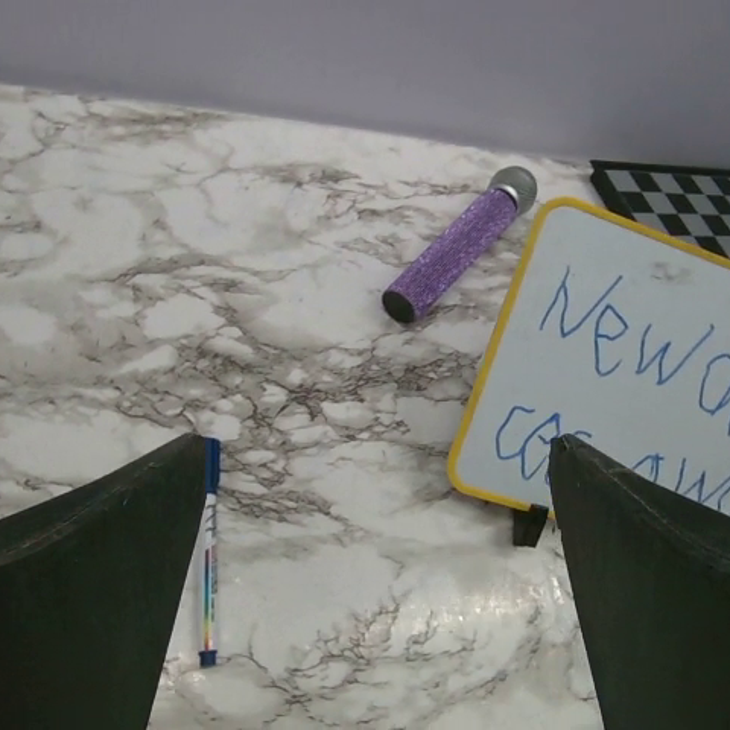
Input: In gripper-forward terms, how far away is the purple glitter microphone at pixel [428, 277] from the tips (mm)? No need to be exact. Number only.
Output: 301
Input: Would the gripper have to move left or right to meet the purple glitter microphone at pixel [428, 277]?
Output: right
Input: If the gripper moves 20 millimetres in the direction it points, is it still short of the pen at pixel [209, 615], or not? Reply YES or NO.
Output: YES
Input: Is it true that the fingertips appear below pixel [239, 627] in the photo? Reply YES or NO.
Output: NO
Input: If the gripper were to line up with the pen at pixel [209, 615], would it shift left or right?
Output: left
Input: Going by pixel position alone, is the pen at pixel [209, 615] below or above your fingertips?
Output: below
